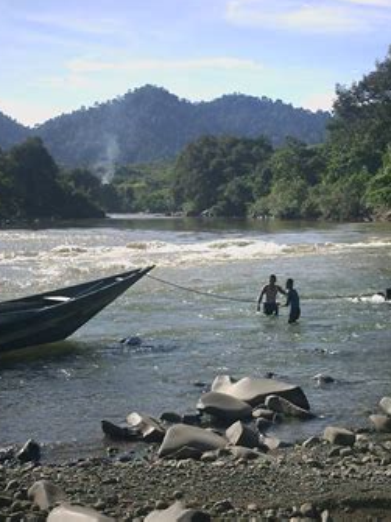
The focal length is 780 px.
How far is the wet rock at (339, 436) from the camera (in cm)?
907.0
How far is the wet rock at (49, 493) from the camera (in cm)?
716.4
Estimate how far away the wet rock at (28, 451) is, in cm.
900.8
